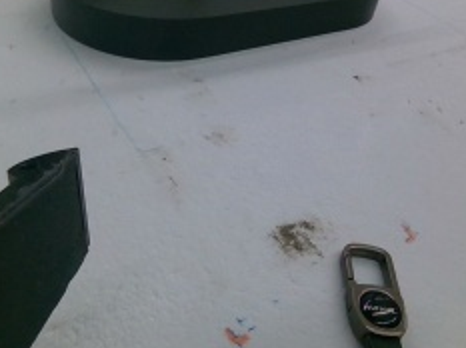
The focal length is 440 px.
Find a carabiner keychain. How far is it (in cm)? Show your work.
Pixel: (375, 301)
Edges: (351, 320), (402, 311)
Size in the image = √((402 − 351)² + (320 − 311)²) = 52 px
Physical size ≈ 2.0 cm
Depth = focal length × physical size / size in the image = 440 × 2.0 / 52 = 16.9 cm
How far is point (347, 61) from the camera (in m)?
0.328
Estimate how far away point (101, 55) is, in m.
0.284
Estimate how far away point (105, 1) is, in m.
0.339
